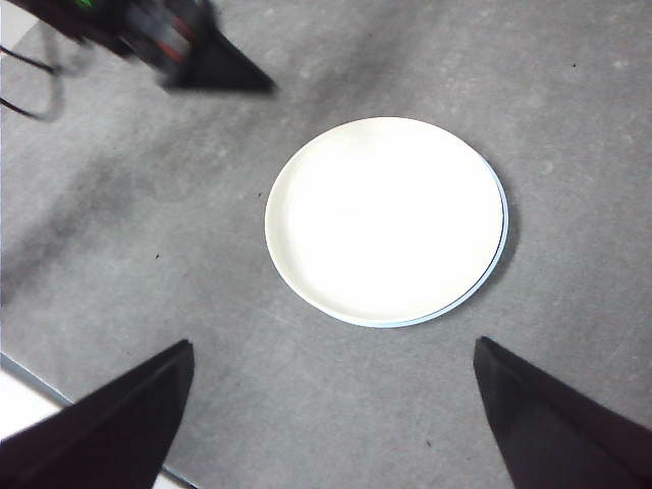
Input: Which sits further from the lens, the spot at (x=592, y=410) or the spot at (x=358, y=349)? Tell me briefly.
Output: Farther: the spot at (x=358, y=349)
Input: Is a white plate visible? (Y/N)
Output: Y.
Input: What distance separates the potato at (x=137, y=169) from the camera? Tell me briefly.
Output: There isn't a potato in this view.
